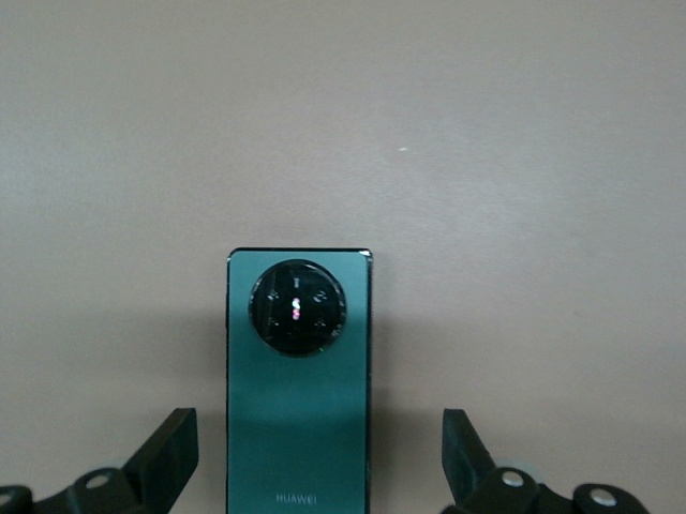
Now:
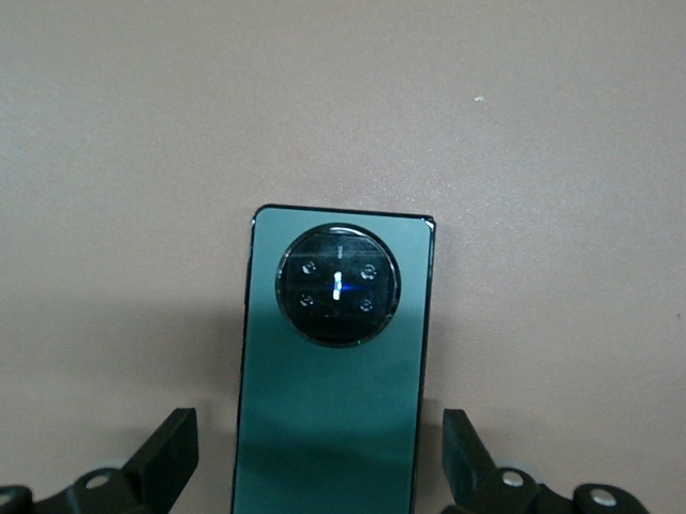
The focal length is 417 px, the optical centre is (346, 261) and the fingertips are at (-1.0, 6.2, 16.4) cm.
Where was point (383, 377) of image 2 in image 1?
[337, 378]
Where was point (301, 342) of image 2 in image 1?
[271, 354]
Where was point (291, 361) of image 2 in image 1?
[264, 369]
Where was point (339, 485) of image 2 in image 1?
[309, 465]
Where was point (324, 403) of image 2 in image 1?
[292, 400]
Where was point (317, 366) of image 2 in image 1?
[285, 372]
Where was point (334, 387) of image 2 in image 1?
[299, 387]
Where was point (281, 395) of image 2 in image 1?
[258, 396]
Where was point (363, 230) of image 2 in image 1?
[314, 264]
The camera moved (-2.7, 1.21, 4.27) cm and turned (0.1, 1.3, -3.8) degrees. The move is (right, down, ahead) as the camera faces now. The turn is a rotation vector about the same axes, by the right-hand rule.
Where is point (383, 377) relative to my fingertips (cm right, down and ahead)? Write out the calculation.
Match in image 1: (337, 378)
Lens distortion: small
Without the rotation = (337, 378) rotated by (-0.1, -1.3, 3.8) degrees = (320, 378)
Shift in x = 320 − 383 = -63 px
Pixels from centre = 320 − 346 = -26 px
Depth = (focal length × move right − pixels from centre × move ahead) / shift = (417 × (-2.7) − (-26) × 4.27) / (-63) = (-1125.9 − (-111.02)) / (-63) = -1014.88 / (-63) = 16.1 cm
Right of the camera = (x − centre x) × depth / focal length = (383 − 346) × 16.1 / 417 = 1.4 cm
Down from the camera = (y − centre y) × depth / focal length = (377 − 261) × 16.1 / 417 = 4.5 cm
From the fingertips = (right, down, depth) − fingertips = (1.4, 4.5, 16.1) − (-1.0, 6.2, 16.4) = (2.4, -1.7, -0.3) cm
Between the fingers? maybe
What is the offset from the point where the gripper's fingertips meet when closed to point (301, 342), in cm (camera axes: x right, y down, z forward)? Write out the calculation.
Match in image 1: (271, 354)
Lens distortion: small
Without the rotation = (271, 354) rotated by (-0.1, -1.3, 3.8) degrees = (255, 350)
Shift in x = 255 − 301 = -46 px
Pixels from centre = 255 − 346 = -91 px
Depth = (focal length × move right − pixels from centre × move ahead) / shift = (417 × (-2.7) − (-91) × 4.27) / (-46) = (-1125.9 − (-388.57)) / (-46) = -737.33 / (-46) = 16.0 cm
Right of the camera = (x − centre x) × depth / focal length = (301 − 346) × 16.0 / 417 = -1.7 cm
Down from the camera = (y − centre y) × depth / focal length = (342 − 261) × 16.0 / 417 = 3.1 cm
From the fingertips = (right, down, depth) − fingertips = (-1.7, 3.1, 16.0) − (-1.0, 6.2, 16.4) = (-0.7, -3.1, -0.4) cm
Between the fingers? no
